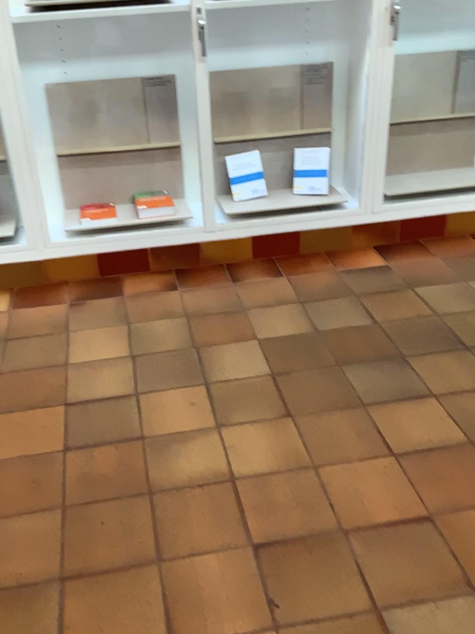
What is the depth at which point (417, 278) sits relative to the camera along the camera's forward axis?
310 centimetres

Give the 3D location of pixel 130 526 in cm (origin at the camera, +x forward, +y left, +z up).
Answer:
(190, 29, -57)

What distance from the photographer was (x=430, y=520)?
1.89 meters

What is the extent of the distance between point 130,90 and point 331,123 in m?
1.01

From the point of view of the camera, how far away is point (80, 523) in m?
1.92

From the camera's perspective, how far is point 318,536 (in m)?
1.86

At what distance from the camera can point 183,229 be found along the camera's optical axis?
338 cm

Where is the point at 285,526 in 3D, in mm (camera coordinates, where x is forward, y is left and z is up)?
(1893, -128, -562)

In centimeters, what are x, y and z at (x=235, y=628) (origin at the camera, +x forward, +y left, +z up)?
(163, 0, -72)

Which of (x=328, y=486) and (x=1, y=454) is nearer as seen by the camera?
(x=328, y=486)

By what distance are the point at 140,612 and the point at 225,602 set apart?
205 mm

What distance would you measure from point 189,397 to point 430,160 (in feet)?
6.86

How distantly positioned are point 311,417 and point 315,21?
2059mm

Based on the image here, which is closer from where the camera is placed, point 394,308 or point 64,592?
point 64,592

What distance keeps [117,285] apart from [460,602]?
199cm

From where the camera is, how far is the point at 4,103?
114 inches

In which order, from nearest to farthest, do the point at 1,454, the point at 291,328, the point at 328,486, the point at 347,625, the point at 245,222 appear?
the point at 347,625 → the point at 328,486 → the point at 1,454 → the point at 291,328 → the point at 245,222

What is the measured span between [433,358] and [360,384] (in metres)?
0.32

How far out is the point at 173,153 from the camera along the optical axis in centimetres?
352

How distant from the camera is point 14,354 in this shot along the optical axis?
2672 mm

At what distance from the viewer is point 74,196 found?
344cm

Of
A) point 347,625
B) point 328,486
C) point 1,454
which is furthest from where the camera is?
point 1,454

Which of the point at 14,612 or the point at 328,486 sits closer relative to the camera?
the point at 14,612
